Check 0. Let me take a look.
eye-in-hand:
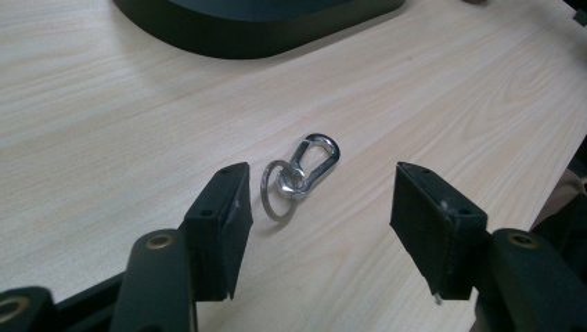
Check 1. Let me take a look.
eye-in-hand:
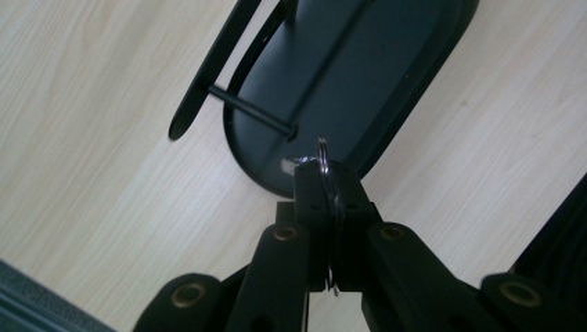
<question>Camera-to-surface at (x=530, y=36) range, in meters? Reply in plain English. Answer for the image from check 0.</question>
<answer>0.351 m or so.</answer>
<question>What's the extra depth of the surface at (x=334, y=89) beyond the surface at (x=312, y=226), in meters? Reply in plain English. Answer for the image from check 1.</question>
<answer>Depth difference is 0.218 m.</answer>
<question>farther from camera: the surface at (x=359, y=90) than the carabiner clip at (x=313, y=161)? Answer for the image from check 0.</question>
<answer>Yep.</answer>
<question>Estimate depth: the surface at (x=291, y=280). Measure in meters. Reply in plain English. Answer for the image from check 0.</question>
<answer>I'd say 0.135 m.</answer>
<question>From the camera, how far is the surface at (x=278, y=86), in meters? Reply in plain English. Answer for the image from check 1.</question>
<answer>I'd say 0.296 m.</answer>
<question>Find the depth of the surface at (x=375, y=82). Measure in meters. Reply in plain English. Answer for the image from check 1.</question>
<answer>The camera is 0.299 m from the surface at (x=375, y=82).</answer>
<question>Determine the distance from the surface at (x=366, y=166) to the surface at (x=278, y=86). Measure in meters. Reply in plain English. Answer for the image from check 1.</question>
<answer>My estimate is 0.119 m.</answer>
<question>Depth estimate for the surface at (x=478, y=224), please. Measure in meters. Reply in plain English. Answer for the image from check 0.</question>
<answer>0.069 m.</answer>
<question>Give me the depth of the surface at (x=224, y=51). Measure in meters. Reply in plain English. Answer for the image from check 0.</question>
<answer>Close to 0.184 m.</answer>
